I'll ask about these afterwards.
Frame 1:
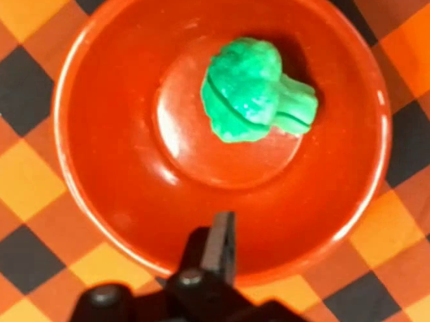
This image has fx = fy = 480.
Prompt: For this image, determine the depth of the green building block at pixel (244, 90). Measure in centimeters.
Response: 22.4 centimetres.

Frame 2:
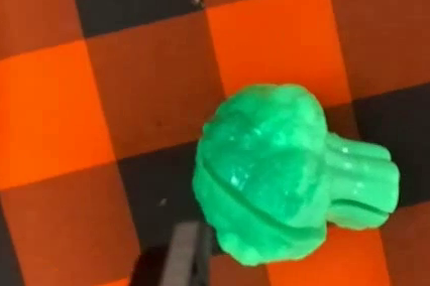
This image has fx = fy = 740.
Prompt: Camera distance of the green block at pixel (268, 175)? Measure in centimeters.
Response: 20.7 centimetres.

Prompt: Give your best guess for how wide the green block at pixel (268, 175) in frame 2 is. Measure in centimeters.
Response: 5.0 centimetres.

